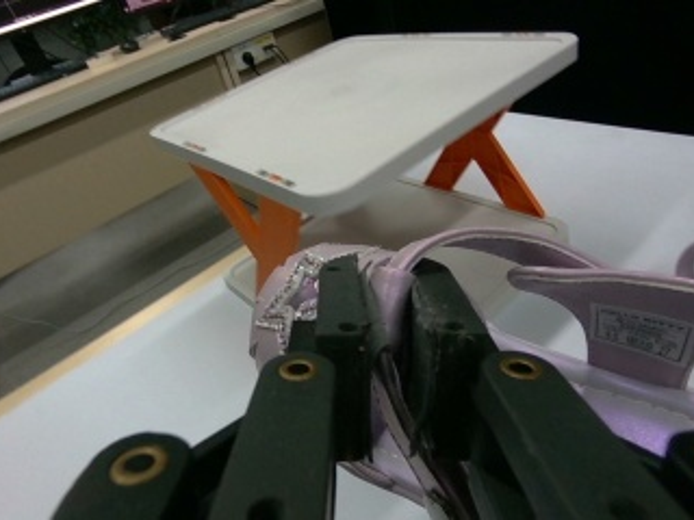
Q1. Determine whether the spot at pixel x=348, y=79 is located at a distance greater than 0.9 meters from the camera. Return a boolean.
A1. False

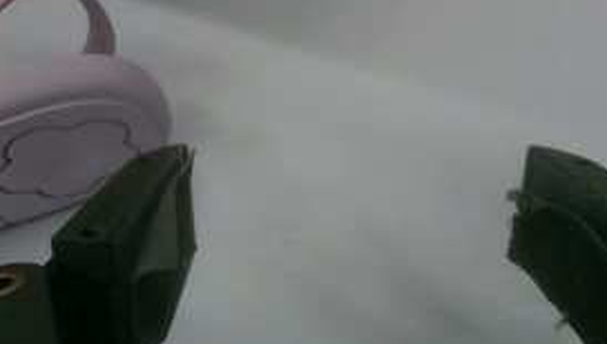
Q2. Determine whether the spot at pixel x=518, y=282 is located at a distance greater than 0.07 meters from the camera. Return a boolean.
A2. True

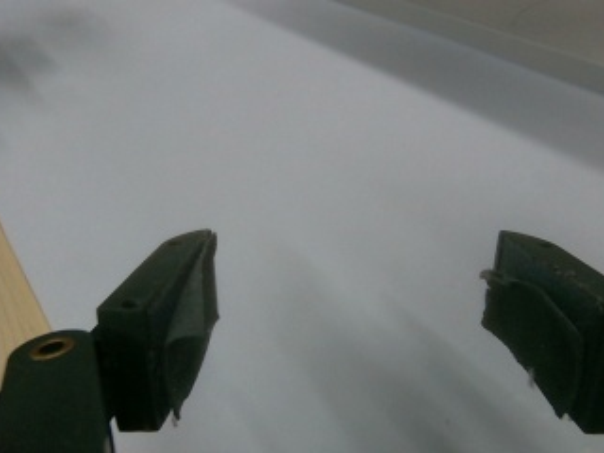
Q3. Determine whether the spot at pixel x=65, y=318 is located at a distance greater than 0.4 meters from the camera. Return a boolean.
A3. False

